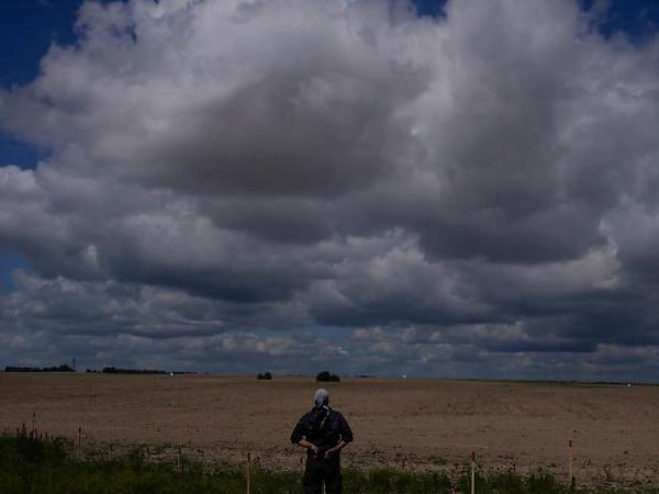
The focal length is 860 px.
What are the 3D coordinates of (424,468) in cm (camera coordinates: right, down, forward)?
(268, 623, 2410)

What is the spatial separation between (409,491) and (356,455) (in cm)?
1013

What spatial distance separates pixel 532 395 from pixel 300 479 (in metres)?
51.3

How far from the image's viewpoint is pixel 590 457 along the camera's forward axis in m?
29.6

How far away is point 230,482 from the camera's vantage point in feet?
57.4

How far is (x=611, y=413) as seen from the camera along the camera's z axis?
52560 mm

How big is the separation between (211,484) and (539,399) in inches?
1985

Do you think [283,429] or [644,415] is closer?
[283,429]

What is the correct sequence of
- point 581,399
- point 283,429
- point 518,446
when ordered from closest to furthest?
point 518,446, point 283,429, point 581,399

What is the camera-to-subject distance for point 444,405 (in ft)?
187

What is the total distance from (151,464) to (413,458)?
9.33 m

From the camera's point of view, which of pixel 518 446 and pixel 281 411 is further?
pixel 281 411

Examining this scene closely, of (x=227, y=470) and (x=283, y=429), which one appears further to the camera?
(x=283, y=429)

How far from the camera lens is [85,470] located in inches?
730

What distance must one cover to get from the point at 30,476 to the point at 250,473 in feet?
17.1

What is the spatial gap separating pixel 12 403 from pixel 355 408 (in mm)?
23695

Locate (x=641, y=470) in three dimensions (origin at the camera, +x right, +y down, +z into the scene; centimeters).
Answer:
(936, 670, 2547)

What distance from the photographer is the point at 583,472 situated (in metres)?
24.3

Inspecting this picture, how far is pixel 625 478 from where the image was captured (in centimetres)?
2325

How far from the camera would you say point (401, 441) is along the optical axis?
34190 millimetres

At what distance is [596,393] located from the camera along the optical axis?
73148mm

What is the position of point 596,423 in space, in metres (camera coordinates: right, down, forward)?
(14.51, 9.57, 46.19)

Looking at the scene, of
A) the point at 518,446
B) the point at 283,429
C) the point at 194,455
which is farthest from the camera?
the point at 283,429
